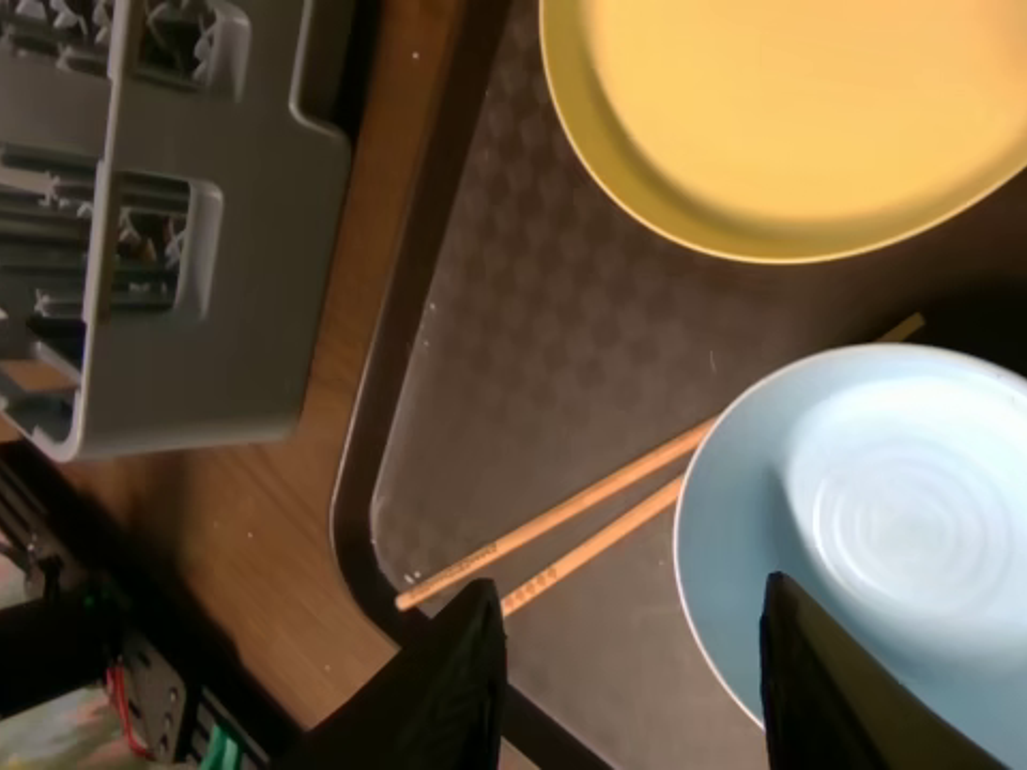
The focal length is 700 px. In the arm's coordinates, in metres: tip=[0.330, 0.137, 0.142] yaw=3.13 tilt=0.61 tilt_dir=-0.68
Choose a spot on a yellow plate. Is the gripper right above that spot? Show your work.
Yellow plate: at (792, 127)
Going straight down, the gripper lands at: (840, 465)
Offset right in the picture ≈ -0.018 m
Offset up in the picture ≈ 0.109 m
Picture right, in the arm's axes = (cos(yaw), sin(yaw)) = (cos(3.13), sin(3.13)) = (-1.000, 0.012)
Picture up, in the arm's axes = (-sin(yaw), cos(yaw)) = (-0.012, -1.000)
Move = offset right × picture right + offset up × picture up = -0.018 × (-1.000, 0.012) + 0.109 × (-0.012, -1.000) = (0.017, -0.109) m
Target = tip + move = (0.330, 0.137) + (0.017, -0.109) = (0.347, 0.028) m
Length of the move = √(0.017² + (-0.109)²) = 0.110 m
Lined up (within 0.02 m)? 0.110 ≥ 0.02, so no
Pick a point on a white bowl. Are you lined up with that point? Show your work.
White bowl: at (903, 480)
Going straight down, the gripper lands at: (840, 465)
Offset right in the picture ≈ 0.019 m
Offset up in the picture ≈ -0.003 m
Picture right, in the arm's axes = (cos(yaw), sin(yaw)) = (cos(3.13), sin(3.13)) = (-1.000, 0.012)
Picture up, in the arm's axes = (-sin(yaw), cos(yaw)) = (-0.012, -1.000)
Move = offset right × picture right + offset up × picture up = 0.019 × (-1.000, 0.012) + (-0.003) × (-0.012, -1.000) = (-0.019, 0.003) m
Target = tip + move = (0.330, 0.137) + (-0.019, 0.003) = (0.311, 0.140) m
Length of the move = √((-0.019)² + 0.003²) = 0.019 m
Lined up (within 0.02 m)? 0.019 < 0.02, so yes
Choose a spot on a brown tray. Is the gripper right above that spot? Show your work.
Brown tray: at (574, 334)
Going straight down, the gripper lands at: (840, 465)
Offset right in the picture ≈ -0.105 m
Offset up in the picture ≈ 0.041 m
Picture right, in the arm's axes = (cos(yaw), sin(yaw)) = (cos(3.13), sin(3.13)) = (-1.000, 0.012)
Picture up, in the arm's axes = (-sin(yaw), cos(yaw)) = (-0.012, -1.000)
Move = offset right × picture right + offset up × picture up = -0.105 × (-1.000, 0.012) + 0.041 × (-0.012, -1.000) = (0.105, -0.042) m
Target = tip + move = (0.330, 0.137) + (0.105, -0.042) = (0.435, 0.095) m
Length of the move = √(0.105² + (-0.042)²) = 0.113 m
Lined up (within 0.02 m)? 0.113 ≥ 0.02, so no
